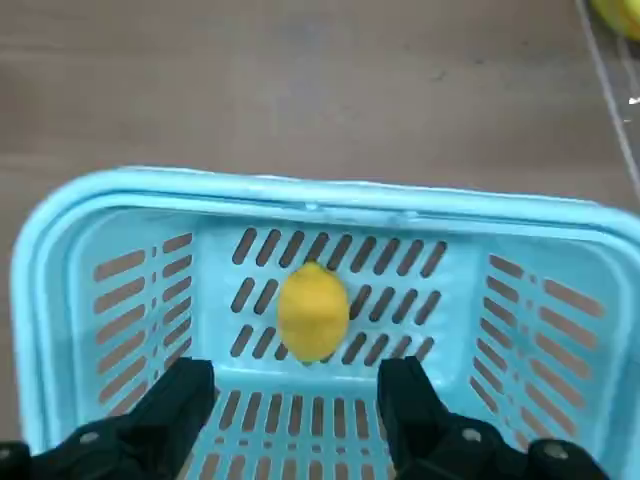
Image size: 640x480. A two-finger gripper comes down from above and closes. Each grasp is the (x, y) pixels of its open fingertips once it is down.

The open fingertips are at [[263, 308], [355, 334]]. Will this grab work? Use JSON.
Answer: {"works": false, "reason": "blocked"}

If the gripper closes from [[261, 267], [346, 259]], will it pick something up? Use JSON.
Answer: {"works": false, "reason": "slips"}

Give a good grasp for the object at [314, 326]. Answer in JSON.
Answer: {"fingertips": [[274, 339], [338, 263]]}

